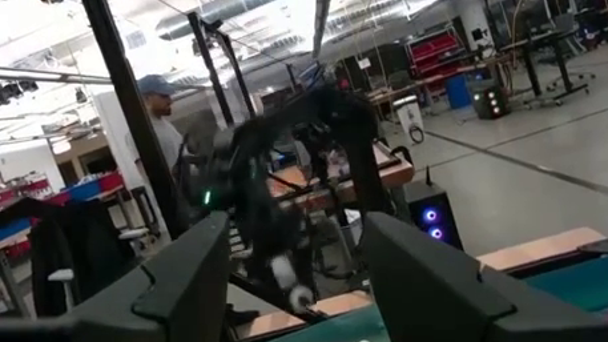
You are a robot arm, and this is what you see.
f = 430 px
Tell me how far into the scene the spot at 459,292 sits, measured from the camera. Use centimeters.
about 6.9 cm
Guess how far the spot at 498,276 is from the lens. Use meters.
about 0.075 m
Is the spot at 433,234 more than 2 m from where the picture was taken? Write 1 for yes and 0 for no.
1
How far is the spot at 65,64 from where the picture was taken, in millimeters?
about 4777 mm
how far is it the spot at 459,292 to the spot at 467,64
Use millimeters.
about 6465 mm
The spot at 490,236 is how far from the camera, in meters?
about 3.054 m
